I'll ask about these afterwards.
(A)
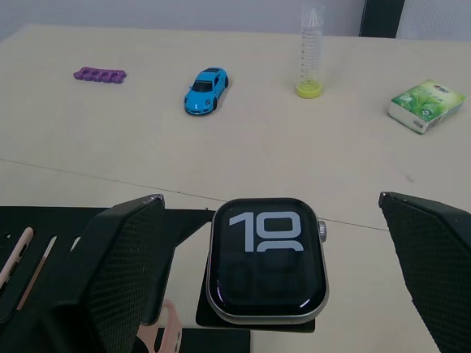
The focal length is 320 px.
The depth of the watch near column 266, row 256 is 10 cm.
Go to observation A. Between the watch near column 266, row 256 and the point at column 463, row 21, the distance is 75 cm.
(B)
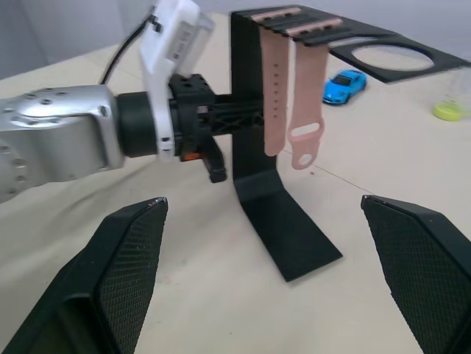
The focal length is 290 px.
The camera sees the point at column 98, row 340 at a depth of 6 cm.
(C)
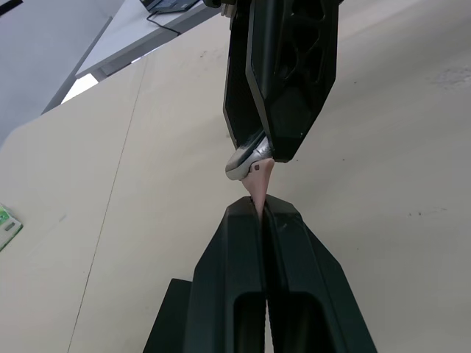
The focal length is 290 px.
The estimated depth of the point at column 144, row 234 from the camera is 25 cm.
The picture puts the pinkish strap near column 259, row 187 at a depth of 9 cm.
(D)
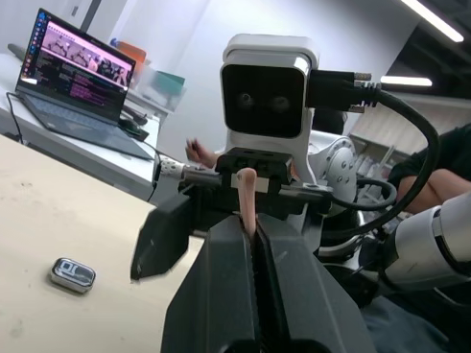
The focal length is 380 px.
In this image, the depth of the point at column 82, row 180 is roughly 59 cm.
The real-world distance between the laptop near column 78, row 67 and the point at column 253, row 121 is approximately 101 cm.
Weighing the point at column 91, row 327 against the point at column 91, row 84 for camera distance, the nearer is the point at column 91, row 327.
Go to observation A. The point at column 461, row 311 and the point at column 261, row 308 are 5 cm apart.
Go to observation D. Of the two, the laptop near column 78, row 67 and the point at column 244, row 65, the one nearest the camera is the point at column 244, row 65.
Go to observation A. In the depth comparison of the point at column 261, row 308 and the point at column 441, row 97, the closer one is the point at column 261, row 308.
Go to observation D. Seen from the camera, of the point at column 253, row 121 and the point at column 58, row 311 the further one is the point at column 58, row 311.
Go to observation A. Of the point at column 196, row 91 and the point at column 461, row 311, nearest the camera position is the point at column 461, row 311.
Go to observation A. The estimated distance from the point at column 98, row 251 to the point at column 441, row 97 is 44 cm.
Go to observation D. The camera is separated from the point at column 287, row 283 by 7 cm.
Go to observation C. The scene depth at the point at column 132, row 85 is 51 cm.
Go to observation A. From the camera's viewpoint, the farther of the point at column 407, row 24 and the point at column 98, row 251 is the point at column 407, row 24.
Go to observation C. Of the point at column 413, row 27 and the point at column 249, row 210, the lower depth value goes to the point at column 249, row 210.
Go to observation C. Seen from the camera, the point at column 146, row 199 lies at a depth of 28 cm.
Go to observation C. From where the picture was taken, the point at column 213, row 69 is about 40 cm away.
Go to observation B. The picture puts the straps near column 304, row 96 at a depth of 19 cm.
